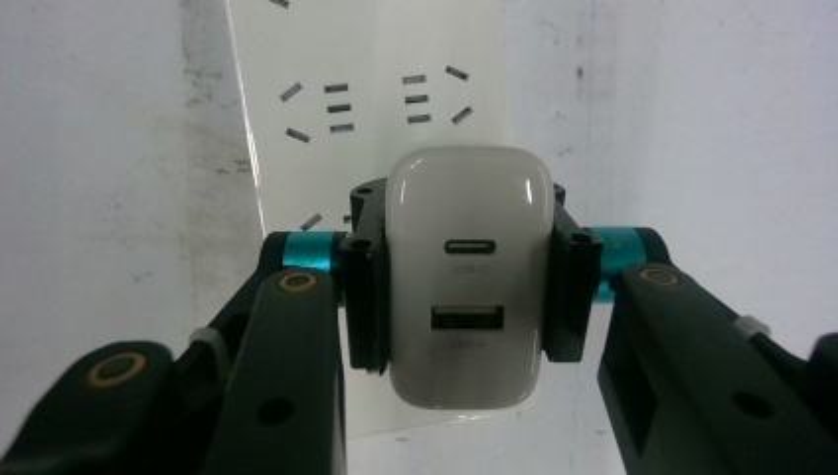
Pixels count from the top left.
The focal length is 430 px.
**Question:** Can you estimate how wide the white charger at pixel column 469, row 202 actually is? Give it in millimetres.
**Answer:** 33 mm

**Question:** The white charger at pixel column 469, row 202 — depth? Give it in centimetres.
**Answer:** 8.8 cm

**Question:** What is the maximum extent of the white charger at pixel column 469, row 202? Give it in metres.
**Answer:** 0.057 m

